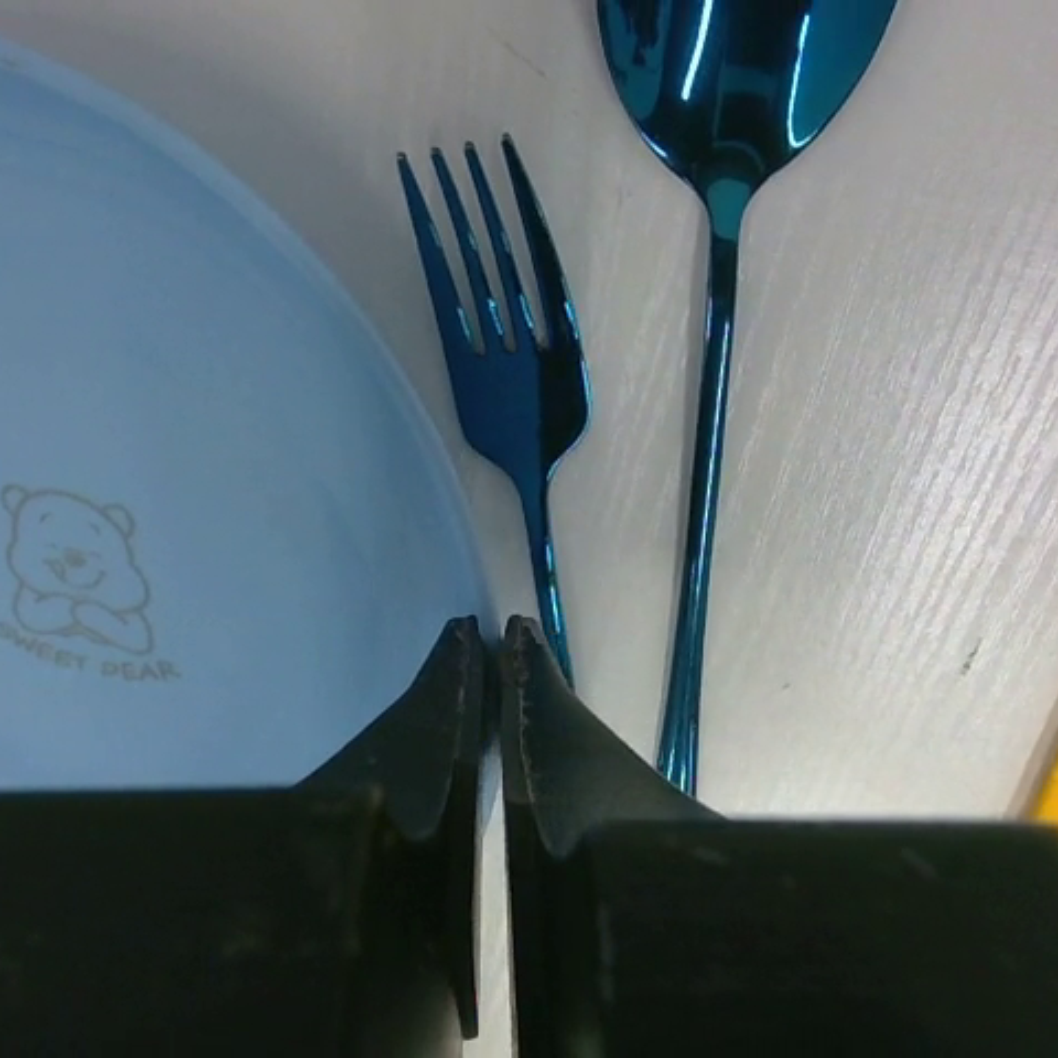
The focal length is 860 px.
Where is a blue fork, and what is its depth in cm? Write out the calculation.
Pixel: (519, 391)
Endpoints: (462, 424), (587, 394)
Apparent size = sqrt((587 - 462)**2 + (424 - 394)**2) = 129 px
True size ~ 2.3 cm
Distance from the camera = focal length * true size / apparent size = 860 * 2.3 / 129 = 15.3 cm
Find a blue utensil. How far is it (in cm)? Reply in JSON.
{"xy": [726, 82], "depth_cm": 12.4}
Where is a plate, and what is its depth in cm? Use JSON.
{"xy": [122, 523], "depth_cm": 17.4}
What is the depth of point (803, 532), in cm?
15.4
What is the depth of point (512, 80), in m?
0.133
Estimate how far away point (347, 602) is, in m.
0.173
